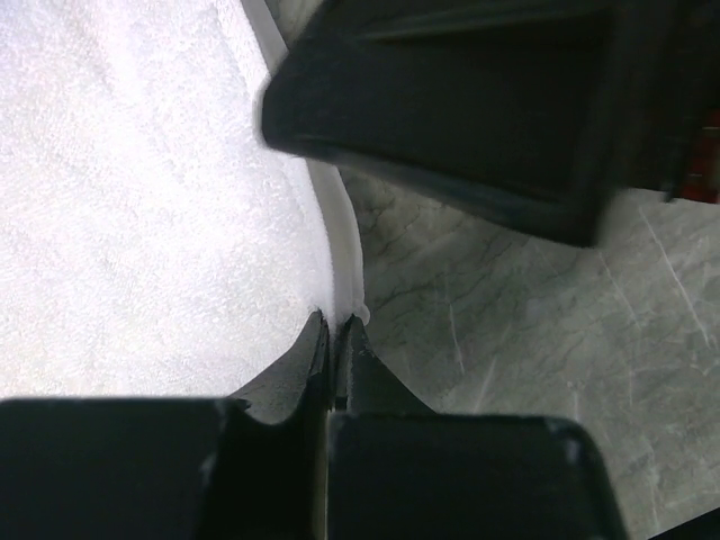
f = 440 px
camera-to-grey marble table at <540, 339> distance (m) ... 0.19
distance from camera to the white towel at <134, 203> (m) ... 0.17
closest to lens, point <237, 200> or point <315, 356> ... point <315, 356>
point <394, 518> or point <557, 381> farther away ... point <557, 381>
